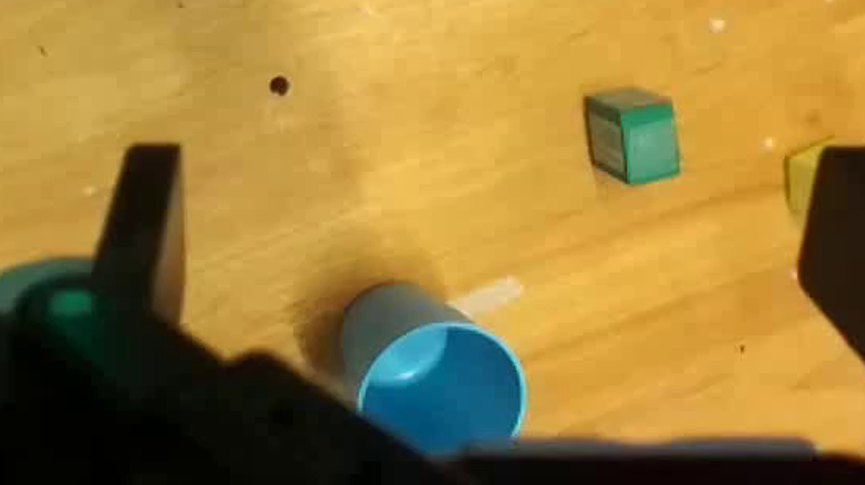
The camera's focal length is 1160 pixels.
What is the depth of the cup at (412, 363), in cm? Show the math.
Actual span ≈ 10.4 cm
Endpoints: (341, 318), (521, 432)
Span in pixels = √((521 - 341)² + (432 - 318)²) = 213 px
Depth = focal length × actual span / span in pixels = 1160 × 10.4 / 213 = 56.6 cm
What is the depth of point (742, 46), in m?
0.618
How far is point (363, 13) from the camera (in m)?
0.579
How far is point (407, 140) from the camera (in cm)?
59.5
